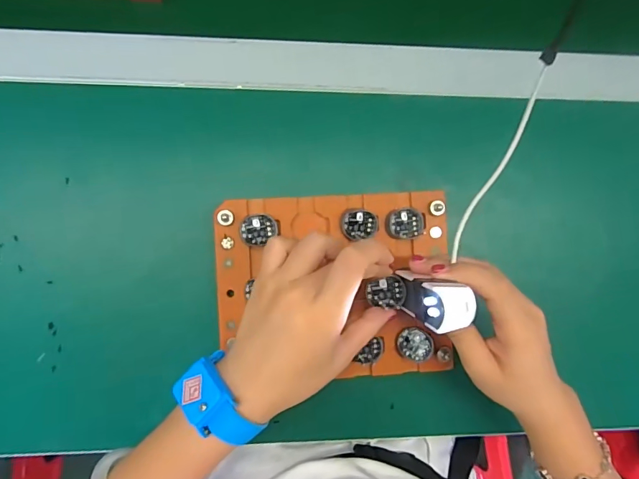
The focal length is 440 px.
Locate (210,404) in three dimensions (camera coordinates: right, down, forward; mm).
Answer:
(-63, 95, 249)

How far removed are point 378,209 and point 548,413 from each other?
0.623 ft

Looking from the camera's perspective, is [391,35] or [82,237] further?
[391,35]

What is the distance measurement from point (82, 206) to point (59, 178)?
0.028m

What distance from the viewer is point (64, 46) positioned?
352 mm

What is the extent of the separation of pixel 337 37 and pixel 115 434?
0.434 metres

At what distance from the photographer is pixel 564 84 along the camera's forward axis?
0.566m

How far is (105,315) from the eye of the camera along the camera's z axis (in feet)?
1.189

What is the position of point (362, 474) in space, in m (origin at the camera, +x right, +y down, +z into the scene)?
(0.032, 0.173, 0.320)

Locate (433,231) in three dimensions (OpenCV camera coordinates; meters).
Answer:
(0.094, -0.007, 0.360)

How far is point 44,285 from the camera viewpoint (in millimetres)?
347

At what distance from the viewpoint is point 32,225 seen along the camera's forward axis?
0.349 meters

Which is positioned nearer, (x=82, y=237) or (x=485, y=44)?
(x=82, y=237)

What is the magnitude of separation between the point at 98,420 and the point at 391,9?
468 millimetres

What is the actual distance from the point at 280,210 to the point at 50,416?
0.801 feet

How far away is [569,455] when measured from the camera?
0.983ft

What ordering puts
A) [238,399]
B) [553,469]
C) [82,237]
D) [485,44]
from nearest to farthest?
[238,399]
[553,469]
[82,237]
[485,44]

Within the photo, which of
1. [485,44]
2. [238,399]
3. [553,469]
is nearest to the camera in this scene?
[238,399]

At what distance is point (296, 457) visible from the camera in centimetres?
35.9

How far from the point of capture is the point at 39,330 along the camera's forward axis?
1.134ft

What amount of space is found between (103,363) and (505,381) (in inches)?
12.14

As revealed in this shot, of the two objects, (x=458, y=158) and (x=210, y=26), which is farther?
(x=210, y=26)

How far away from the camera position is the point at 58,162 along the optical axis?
34.5 cm
